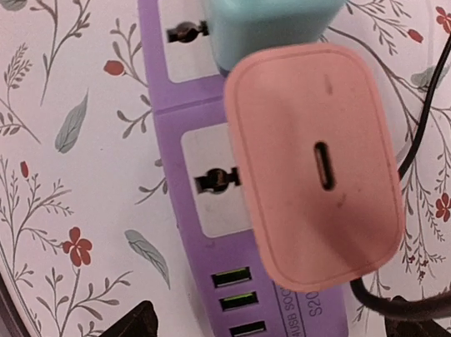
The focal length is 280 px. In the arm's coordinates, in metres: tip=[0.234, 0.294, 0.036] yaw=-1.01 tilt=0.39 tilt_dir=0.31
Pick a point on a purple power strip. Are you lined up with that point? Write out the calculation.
Purple power strip: at (286, 329)
Where the gripper would land: (271, 316)
Offset right in the image ≈ 0.005 m
Offset up in the image ≈ -0.005 m
Image right, in the arm's axes = (cos(yaw), sin(yaw)) = (cos(-1.01), sin(-1.01)) = (0.532, -0.847)
Image up, in the arm's axes = (-sin(yaw), cos(yaw)) = (0.847, 0.532)
Move = offset right * image right + offset up * image up = 0.005 * (0.532, -0.847) + (-0.005) * (0.847, 0.532) = (-0.002, -0.007) m
Goal = tip + move = (0.234, 0.294) + (-0.002, -0.007) = (0.232, 0.287) m
Length of the move = sqrt((-0.002)^2 + (-0.007)^2) = 0.007 m
Lined up (within 0.02 m)? 0.007 < 0.02, so yes
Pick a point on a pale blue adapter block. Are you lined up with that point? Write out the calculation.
Pale blue adapter block: at (256, 10)
Where the gripper would land: (271, 316)
Offset right in the image ≈ -0.005 m
Offset up in the image ≈ 0.089 m
Image right, in the arm's axes = (cos(yaw), sin(yaw)) = (cos(-1.01), sin(-1.01)) = (0.532, -0.847)
Image up, in the arm's axes = (-sin(yaw), cos(yaw)) = (0.847, 0.532)
Move = offset right * image right + offset up * image up = -0.005 * (0.532, -0.847) + 0.089 * (0.847, 0.532) = (0.073, 0.052) m
Goal = tip + move = (0.234, 0.294) + (0.073, 0.052) = (0.307, 0.346) m
Length of the move = sqrt(0.073^2 + 0.052^2) = 0.090 m
Lined up (within 0.02 m)? 0.090 >= 0.02, so no
